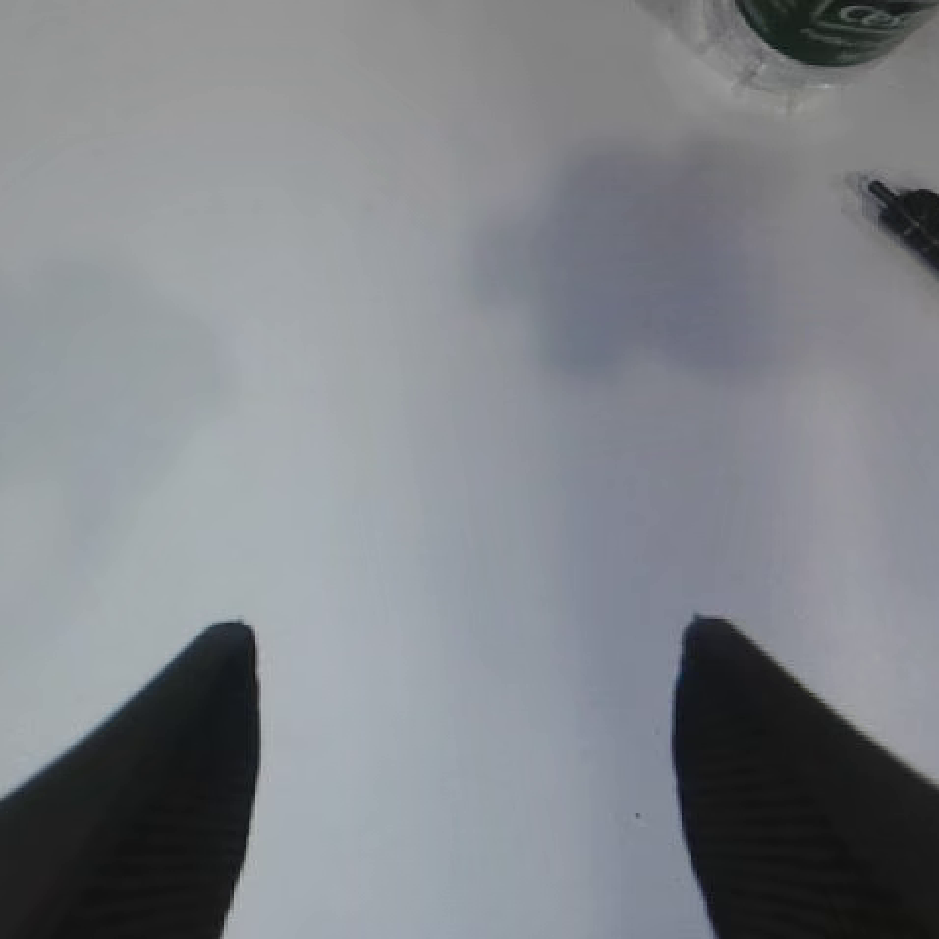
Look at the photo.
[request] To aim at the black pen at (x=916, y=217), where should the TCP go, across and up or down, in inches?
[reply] 5.3 in to the right / 1.2 in up
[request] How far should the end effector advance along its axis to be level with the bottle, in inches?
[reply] 7.5 in
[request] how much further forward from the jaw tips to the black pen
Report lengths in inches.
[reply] 7.6 in
